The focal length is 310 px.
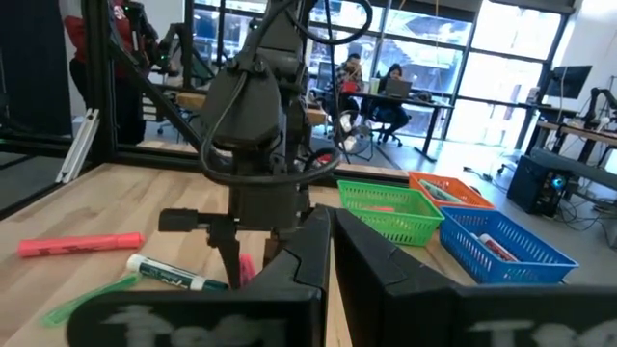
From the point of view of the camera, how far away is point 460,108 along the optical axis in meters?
4.631

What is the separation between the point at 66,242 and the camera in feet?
1.152

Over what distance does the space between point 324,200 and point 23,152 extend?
1.945ft

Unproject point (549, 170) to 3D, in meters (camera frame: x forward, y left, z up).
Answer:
(2.826, -2.210, 0.002)

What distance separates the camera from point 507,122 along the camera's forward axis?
4.625 metres

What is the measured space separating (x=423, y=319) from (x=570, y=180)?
378.2 cm

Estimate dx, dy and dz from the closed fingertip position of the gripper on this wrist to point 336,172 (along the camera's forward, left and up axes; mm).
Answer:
(595, -56, 15)

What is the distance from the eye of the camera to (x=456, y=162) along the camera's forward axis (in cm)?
413.4

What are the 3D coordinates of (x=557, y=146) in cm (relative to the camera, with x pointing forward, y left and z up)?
(332.4, -268.3, 25.0)

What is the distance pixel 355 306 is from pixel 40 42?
3672mm

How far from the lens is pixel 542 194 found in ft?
9.441

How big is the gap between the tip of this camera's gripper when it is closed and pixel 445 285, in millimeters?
52

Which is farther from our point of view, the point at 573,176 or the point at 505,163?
the point at 505,163

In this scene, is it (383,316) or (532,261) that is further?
(532,261)

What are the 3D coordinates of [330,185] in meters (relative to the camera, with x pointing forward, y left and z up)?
(0.666, -0.049, -0.032)

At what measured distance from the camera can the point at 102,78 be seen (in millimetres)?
566

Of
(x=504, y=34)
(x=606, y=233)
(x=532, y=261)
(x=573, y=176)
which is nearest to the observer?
(x=532, y=261)

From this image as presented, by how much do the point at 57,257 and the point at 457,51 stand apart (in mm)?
5050

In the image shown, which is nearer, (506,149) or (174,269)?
(174,269)

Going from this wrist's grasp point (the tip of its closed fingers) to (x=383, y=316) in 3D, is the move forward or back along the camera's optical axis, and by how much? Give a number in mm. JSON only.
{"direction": "back", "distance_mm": 48}

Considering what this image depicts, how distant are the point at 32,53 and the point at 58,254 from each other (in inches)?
129.14

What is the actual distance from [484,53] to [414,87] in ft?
3.511

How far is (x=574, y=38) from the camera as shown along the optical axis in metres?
3.901

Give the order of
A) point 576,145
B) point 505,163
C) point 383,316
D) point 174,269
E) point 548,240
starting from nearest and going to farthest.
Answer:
1. point 383,316
2. point 174,269
3. point 548,240
4. point 576,145
5. point 505,163

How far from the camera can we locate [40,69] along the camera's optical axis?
2749mm

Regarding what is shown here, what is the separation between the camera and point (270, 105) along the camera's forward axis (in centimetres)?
24.3

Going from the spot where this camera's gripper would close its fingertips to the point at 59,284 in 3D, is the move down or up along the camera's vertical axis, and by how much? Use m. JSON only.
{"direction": "down", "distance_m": 0.096}
